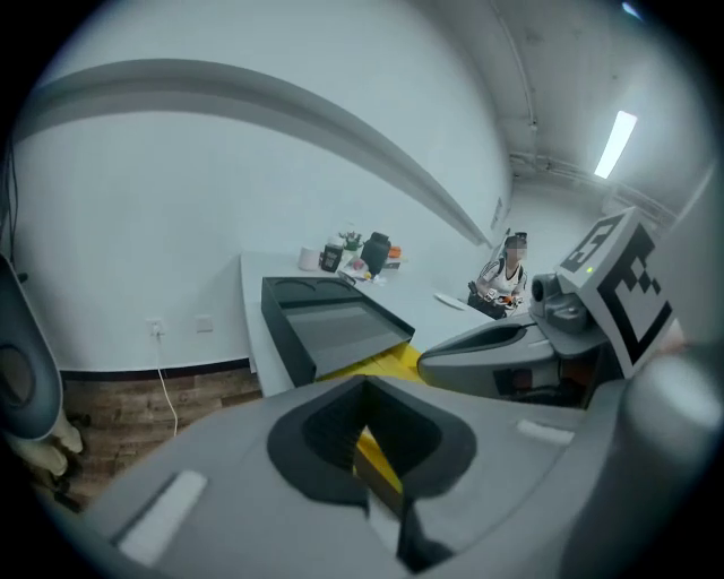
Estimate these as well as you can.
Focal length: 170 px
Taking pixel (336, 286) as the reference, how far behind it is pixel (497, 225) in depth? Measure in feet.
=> by 6.6 feet
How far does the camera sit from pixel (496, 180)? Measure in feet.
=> About 5.9 feet.
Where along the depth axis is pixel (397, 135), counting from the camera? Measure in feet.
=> It's 2.5 feet away.
